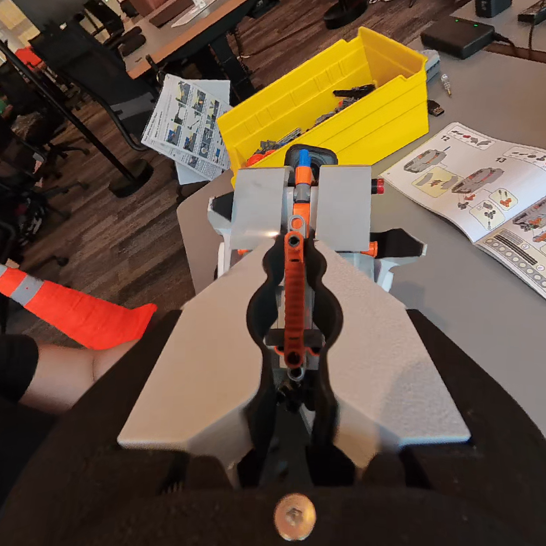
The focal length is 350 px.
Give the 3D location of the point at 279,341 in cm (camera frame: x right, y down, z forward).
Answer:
(0.4, 2.8, 14.9)

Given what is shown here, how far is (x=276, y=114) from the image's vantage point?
2.009 feet

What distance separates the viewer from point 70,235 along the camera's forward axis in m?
2.92

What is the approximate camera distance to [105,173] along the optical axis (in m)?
3.43

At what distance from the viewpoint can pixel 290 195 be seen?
0.17m

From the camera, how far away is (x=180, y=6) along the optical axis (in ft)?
5.97

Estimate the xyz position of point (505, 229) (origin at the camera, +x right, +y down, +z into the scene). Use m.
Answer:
(0.232, -0.045, 0.328)

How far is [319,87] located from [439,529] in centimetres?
65.3

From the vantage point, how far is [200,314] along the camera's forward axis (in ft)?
0.32

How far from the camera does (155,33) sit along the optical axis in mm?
1717

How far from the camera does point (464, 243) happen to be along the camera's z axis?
1.151 ft

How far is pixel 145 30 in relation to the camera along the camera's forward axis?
75.55 inches

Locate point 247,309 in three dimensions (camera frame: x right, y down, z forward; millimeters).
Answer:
(-6, 9, 96)
